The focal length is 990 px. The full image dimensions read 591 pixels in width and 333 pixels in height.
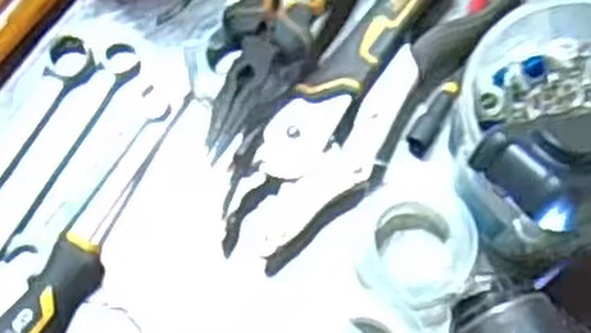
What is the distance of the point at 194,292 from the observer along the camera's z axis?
0.501m

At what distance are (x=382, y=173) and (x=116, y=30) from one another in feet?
0.557

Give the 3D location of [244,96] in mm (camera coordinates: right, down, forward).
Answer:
(-25, -35, 491)

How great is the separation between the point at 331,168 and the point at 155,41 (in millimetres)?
126

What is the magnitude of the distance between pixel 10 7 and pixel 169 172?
127 mm

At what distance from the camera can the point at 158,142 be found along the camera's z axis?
0.528m

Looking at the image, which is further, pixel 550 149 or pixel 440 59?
pixel 440 59

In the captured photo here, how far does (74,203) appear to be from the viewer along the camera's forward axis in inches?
20.25

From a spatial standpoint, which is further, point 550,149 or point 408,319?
point 408,319

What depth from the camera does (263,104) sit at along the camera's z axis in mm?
516

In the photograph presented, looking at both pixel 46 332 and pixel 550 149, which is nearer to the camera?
pixel 550 149

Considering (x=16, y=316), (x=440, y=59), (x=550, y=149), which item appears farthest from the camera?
(x=440, y=59)

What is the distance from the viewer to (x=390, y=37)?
525mm

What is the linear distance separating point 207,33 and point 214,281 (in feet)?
0.439

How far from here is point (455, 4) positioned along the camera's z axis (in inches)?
22.01

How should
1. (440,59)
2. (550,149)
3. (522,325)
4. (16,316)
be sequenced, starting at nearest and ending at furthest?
1. (522,325)
2. (550,149)
3. (16,316)
4. (440,59)

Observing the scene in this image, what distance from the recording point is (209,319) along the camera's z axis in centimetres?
49.5

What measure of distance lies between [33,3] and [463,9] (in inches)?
9.36

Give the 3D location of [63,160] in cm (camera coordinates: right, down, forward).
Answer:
(-12.3, -0.3, 52.5)

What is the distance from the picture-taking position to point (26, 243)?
1.660 feet

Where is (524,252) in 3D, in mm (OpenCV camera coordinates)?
(112, 42, 483)

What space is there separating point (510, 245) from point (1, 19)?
0.293 metres

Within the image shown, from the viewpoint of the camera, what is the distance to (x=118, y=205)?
516mm
